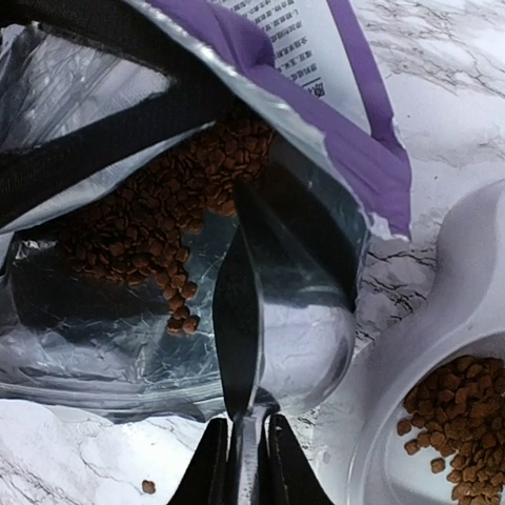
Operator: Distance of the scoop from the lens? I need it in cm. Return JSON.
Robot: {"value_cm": 8.8}
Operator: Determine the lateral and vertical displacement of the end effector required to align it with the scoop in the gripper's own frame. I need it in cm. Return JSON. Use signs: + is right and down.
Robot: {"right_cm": 0.9, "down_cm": -3.3}
